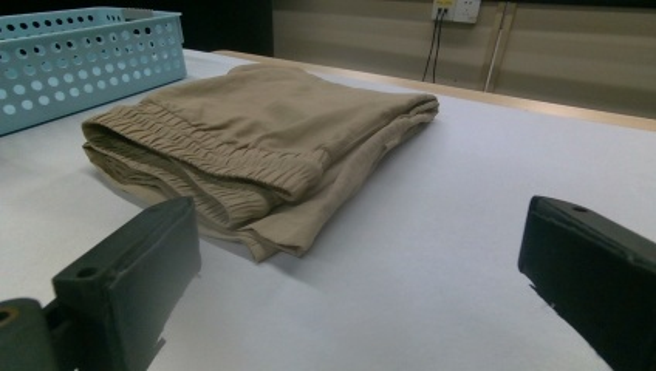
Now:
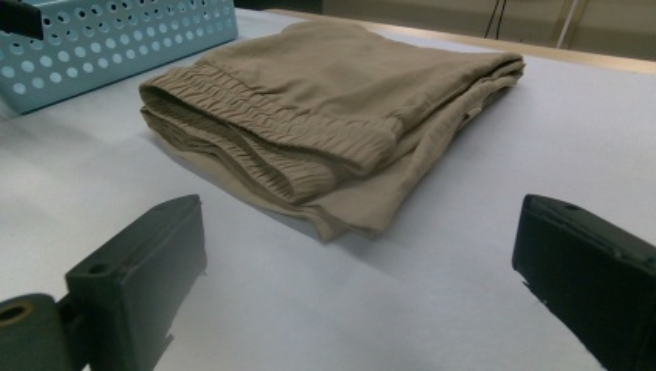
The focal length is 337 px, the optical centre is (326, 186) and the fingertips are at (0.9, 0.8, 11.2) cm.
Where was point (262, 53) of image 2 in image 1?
[207, 93]
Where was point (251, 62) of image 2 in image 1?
[195, 101]
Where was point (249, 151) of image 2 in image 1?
[189, 182]
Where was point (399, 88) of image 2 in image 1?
[330, 124]
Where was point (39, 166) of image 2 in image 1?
out of view
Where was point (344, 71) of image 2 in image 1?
[282, 109]
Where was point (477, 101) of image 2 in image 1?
[394, 135]
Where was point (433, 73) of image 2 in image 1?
[360, 111]
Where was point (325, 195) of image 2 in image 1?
[259, 220]
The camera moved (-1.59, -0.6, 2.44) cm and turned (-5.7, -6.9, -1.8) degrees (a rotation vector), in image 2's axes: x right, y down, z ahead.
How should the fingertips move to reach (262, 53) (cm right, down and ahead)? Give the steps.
Same point in image 1: (207, 93)
Lens distortion: small
With the camera's turn undone = (207, 93) rotated by (5.7, 6.9, 1.8) degrees = (251, 57)
Parallax in x = 251 - 262 = -11 px
Pixels from centre = 251 - 326 = -75 px
Depth = (focal length * move right - pixels from centre * move ahead) / parallax = (337 * (-1.59) - (-75) * 2.44) / (-11) = (-535.83 - (-183)) / (-11) = -352.83 / (-11) = 32.1 cm
Right of the camera ≈ -6.2 cm
Down from the camera ≈ -12.8 cm
From the fingertips = (right, down, depth) - fingertips = (-6.2, -12.8, 32.1) - (0.9, 0.8, 11.2) = (-7.1, -13.6, 20.9) cm
Between the fingers? no
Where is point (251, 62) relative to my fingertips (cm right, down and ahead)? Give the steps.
Same point in image 1: (195, 101)
Lens distortion: small
With the camera's turn undone = (195, 101) rotated by (5.7, 6.9, 1.8) degrees = (240, 65)
Parallax in x = 240 - 251 = -11 px
Pixels from centre = 240 - 326 = -86 px
Depth = (focal length * move right - pixels from centre * move ahead) / parallax = (337 * (-1.59) - (-86) * 2.44) / (-11) = (-535.83 - (-209.84)) / (-11) = -325.99 / (-11) = 29.6 cm
Right of the camera = (x - centre x) * depth / focal length = (251 - 326) * 29.6 / 337 = -6.6 cm
Down from the camera = (y - centre y) * depth / focal length = (62 - 186) * 29.6 / 337 = -10.9 cm
From the fingertips = (right, down, depth) - fingertips = (-6.6, -10.9, 29.6) - (0.9, 0.8, 11.2) = (-7.5, -11.7, 18.4) cm
Between the fingers? no
